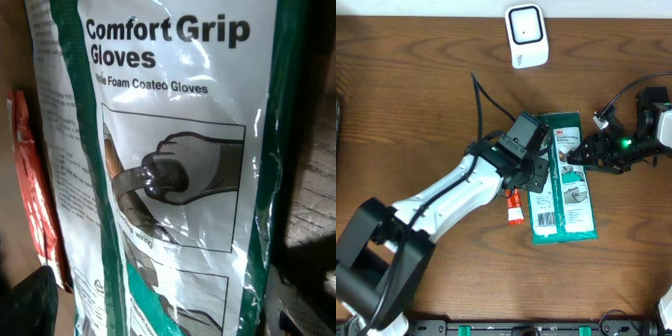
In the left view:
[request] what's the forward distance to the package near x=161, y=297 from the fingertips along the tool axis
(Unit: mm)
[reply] about 10 millimeters
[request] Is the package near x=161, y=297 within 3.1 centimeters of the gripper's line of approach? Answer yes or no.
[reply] yes
